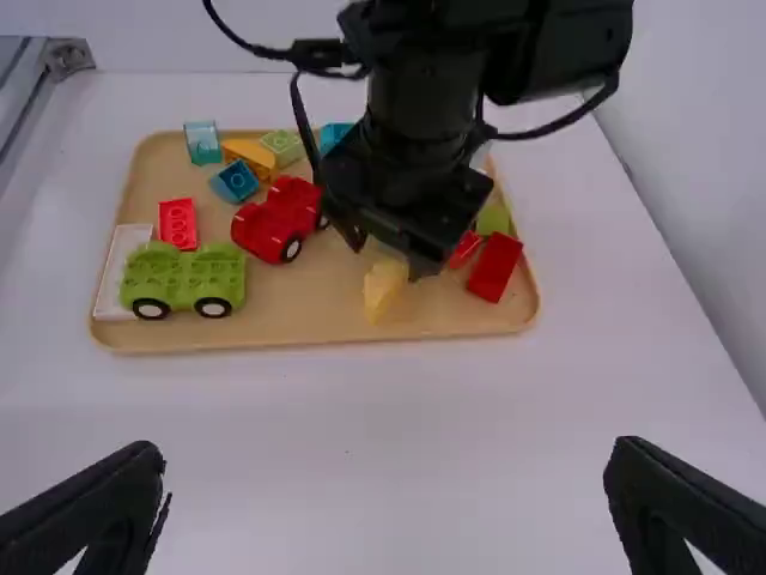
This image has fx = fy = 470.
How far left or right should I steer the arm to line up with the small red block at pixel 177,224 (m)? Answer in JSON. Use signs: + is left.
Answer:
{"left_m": 0.193}
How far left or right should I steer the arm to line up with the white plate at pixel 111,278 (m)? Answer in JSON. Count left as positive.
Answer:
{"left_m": 0.232}
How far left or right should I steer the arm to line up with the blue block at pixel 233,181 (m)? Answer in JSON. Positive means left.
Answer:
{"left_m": 0.150}
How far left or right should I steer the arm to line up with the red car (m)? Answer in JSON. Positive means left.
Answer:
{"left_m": 0.095}
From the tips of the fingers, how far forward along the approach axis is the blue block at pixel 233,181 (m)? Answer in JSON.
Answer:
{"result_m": 0.391}
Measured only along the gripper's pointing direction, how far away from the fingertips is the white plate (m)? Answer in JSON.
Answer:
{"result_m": 0.287}
